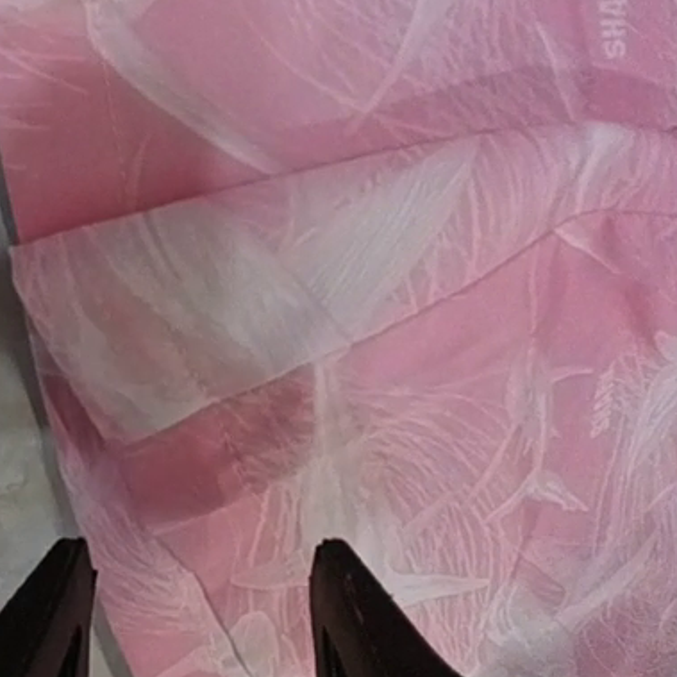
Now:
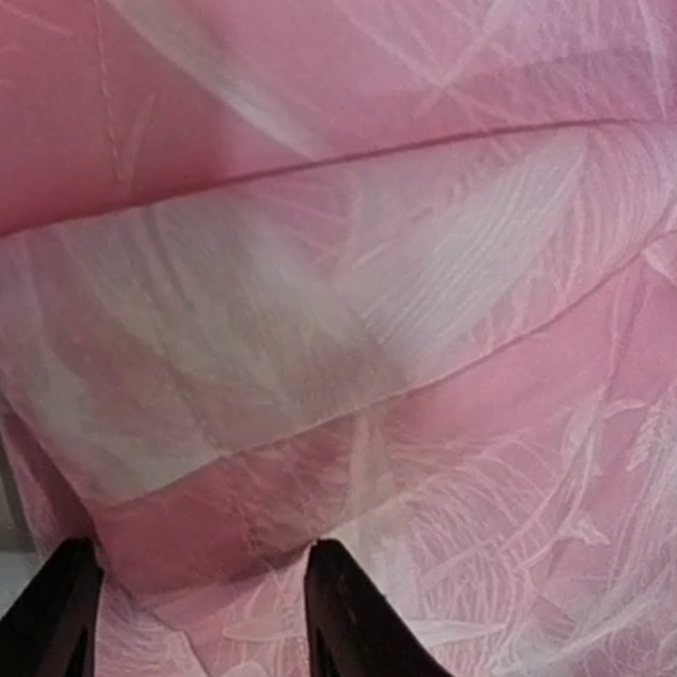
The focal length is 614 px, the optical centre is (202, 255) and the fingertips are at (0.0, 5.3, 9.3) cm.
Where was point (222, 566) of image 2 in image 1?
[220, 497]
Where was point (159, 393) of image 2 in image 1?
[161, 347]
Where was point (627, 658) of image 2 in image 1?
[628, 630]
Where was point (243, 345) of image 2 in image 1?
[220, 307]
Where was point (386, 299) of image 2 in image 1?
[324, 270]
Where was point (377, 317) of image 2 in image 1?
[319, 283]
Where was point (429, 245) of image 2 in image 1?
[351, 226]
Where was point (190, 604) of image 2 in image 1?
[198, 538]
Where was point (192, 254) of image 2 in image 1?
[177, 238]
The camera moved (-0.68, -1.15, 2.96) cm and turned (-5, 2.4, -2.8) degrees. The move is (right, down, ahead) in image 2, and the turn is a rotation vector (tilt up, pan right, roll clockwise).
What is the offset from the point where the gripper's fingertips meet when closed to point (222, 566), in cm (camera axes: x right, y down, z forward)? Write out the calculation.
Match in image 1: (220, 497)
Lens distortion: too large to triangulate
Depth ≈ 9.1 cm
Right of the camera ≈ 0.3 cm
Down from the camera ≈ 5.1 cm
From the fingertips = (right, down, depth) − fingertips = (0.3, 5.1, 9.1) − (0.0, 5.3, 9.3) = (0.3, -0.2, -0.2) cm
If I closed now, would that point be between the fingertips? yes
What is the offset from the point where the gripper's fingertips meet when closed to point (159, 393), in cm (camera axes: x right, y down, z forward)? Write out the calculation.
Match in image 1: (161, 347)
Lens distortion: small
Corrected for the turn = (161, 347) rotated by (5, -2.4, 2.8) degrees = (132, 290)
Shift in y = 290 − 393 = -103 px
Pixels from centre = 290 − 255 = 35 px
Depth = (focal length × move down − pixels from centre × move ahead) / shift = (614 × (-1.15) − 35 × 2.96) / (-103) = (-706.1 − 103.6) / (-103) = -809.7 / (-103) = 7.9 cm
Right of the camera = (x − centre x) × depth / focal length = (159 − 202) × 7.9 / 614 = -0.6 cm
Down from the camera = (y − centre y) × depth / focal length = (393 − 255) × 7.9 / 614 = 1.8 cm
From the fingertips = (right, down, depth) − fingertips = (-0.6, 1.8, 7.9) − (0.0, 5.3, 9.3) = (-0.6, -3.5, -1.4) cm
If I closed now, would that point be between the fingertips? no
